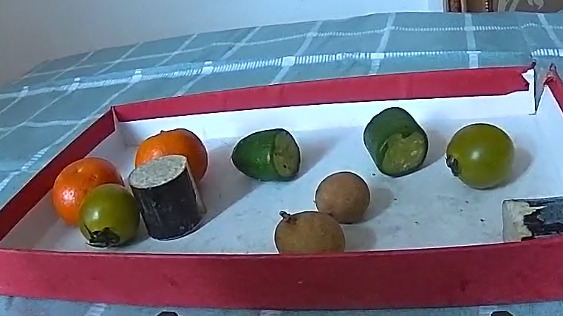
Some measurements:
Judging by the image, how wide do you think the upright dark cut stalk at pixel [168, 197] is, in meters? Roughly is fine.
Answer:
approximately 0.03 meters
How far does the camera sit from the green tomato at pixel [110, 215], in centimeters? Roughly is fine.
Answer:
approximately 27 centimeters
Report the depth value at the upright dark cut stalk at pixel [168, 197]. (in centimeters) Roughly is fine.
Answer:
approximately 28 centimeters
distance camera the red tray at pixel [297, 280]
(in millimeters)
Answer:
approximately 218 millimeters
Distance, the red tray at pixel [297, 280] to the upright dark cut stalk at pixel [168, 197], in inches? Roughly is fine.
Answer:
approximately 4 inches
